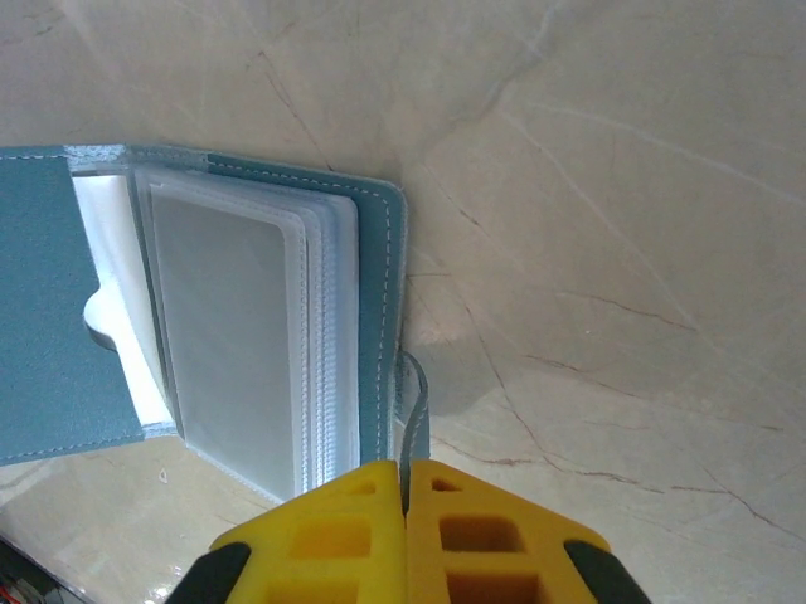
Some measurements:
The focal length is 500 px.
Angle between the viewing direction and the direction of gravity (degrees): 36 degrees
